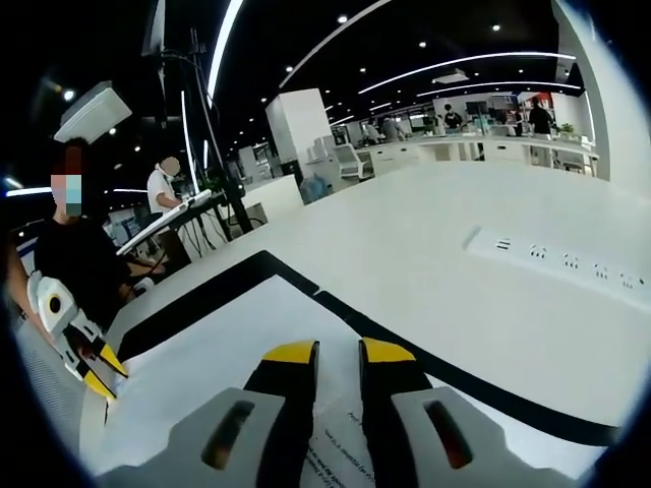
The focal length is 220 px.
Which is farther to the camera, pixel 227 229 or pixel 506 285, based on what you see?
pixel 227 229

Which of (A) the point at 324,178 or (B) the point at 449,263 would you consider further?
(A) the point at 324,178

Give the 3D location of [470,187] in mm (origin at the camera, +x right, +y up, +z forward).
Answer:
(273, 123, 359)

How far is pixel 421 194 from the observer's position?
38.8 cm

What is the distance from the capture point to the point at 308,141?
13.280 ft

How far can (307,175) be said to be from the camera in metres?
4.158

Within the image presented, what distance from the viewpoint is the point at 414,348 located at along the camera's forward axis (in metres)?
0.119

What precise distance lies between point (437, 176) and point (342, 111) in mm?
5536

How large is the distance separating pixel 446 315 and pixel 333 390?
91 mm

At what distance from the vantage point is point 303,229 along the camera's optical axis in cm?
39.1

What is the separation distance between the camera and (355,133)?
4746mm

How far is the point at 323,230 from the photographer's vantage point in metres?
0.355

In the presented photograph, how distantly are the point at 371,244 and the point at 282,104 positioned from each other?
15.248ft

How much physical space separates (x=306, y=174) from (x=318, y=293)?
428.0 cm

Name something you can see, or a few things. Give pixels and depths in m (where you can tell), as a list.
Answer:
- desk [417,244]: 0.229 m
- power strip [554,258]

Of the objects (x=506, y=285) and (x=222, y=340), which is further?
(x=222, y=340)

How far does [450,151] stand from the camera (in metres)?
2.398

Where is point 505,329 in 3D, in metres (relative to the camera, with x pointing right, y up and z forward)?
(0.111, -0.053, 0.100)
